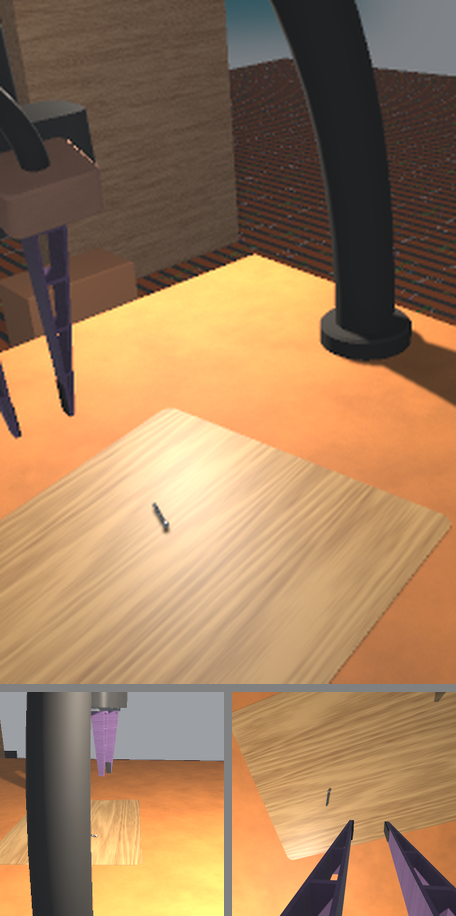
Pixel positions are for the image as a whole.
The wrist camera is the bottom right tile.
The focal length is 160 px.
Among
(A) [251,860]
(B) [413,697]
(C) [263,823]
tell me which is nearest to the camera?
(B) [413,697]

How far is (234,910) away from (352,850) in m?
0.310

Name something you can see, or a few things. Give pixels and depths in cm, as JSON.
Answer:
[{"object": "bolt", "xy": [327, 797], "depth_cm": 26.8}]

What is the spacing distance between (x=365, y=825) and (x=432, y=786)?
12.7 cm

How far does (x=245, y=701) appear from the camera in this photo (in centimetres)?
25.4

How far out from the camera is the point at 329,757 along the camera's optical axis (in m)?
0.255

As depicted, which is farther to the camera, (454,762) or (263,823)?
(263,823)

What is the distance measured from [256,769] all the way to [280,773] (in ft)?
0.134

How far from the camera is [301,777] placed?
27.0 centimetres

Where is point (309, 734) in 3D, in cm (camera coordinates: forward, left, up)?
(25.1, 5.3, 10.9)

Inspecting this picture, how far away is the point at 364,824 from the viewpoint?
0.896ft

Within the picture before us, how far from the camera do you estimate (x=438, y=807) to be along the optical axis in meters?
0.247

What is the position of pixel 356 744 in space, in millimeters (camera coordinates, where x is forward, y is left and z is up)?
(244, -21, 93)

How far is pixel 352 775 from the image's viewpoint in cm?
25.6

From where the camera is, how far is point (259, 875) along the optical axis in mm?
332

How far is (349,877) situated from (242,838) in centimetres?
22.0

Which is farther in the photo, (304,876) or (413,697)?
(304,876)

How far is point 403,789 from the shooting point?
249mm
